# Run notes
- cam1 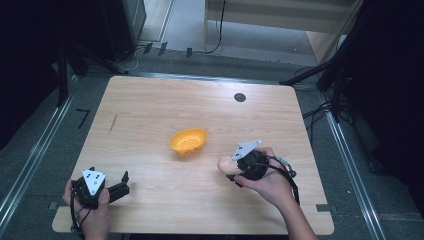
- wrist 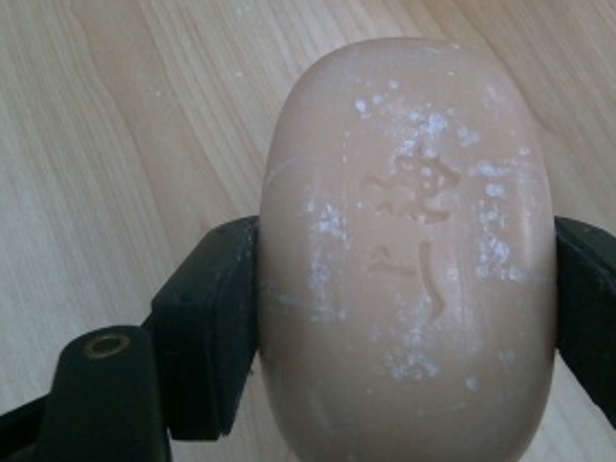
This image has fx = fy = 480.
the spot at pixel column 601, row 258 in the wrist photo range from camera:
7.3 centimeters
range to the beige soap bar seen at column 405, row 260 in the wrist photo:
7.1 centimeters
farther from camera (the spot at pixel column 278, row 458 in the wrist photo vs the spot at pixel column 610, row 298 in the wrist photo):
The spot at pixel column 278, row 458 in the wrist photo
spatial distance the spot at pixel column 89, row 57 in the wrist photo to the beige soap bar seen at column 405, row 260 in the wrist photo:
15.9 centimeters
